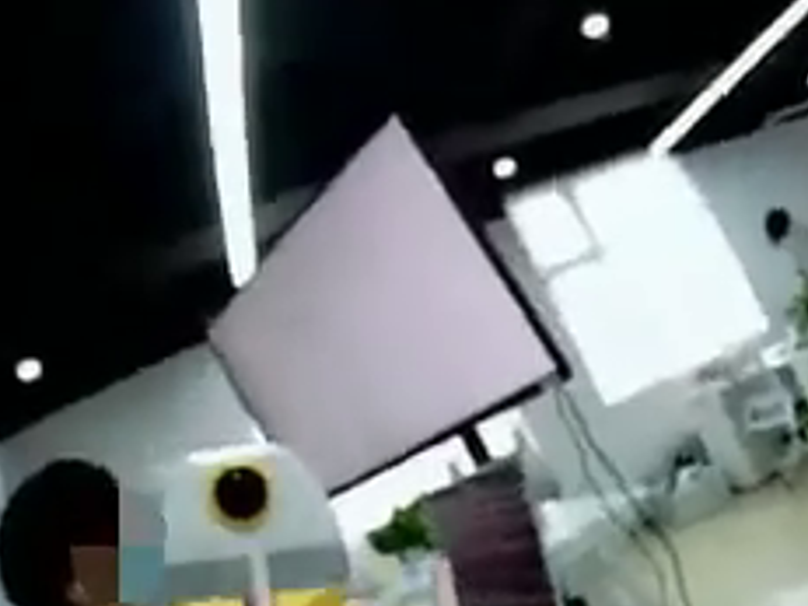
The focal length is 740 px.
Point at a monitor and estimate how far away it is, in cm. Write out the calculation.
Position in the image: (379, 334)
Endpoints: (295, 222), (441, 436)
Apparent size = √((441 - 295)² + (436 - 222)²) = 259 px
True size ≈ 35.4 cm
Distance = focal length × true size / apparent size = 740 × 35.4 / 259 = 101.1 cm
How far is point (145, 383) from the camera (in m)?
4.521
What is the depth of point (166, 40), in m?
2.431
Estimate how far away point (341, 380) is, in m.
1.052
